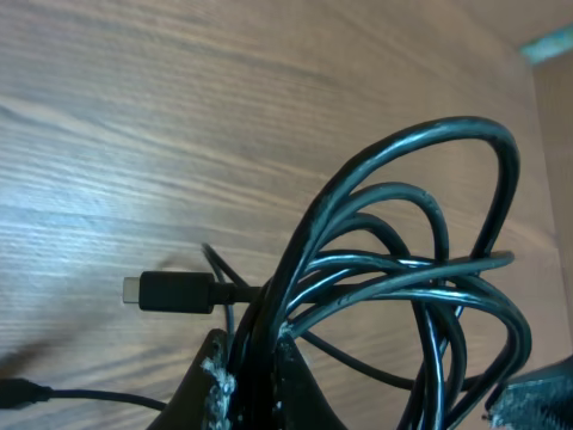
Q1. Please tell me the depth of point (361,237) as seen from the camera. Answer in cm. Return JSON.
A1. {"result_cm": 42}

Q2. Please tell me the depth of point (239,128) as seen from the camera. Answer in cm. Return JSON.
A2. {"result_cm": 35}

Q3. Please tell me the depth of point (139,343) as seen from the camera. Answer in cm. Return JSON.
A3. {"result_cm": 27}

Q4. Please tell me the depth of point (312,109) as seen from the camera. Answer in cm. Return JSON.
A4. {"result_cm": 42}

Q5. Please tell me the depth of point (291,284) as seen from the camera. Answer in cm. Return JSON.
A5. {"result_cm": 9}

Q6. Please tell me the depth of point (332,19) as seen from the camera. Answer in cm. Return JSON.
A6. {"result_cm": 46}

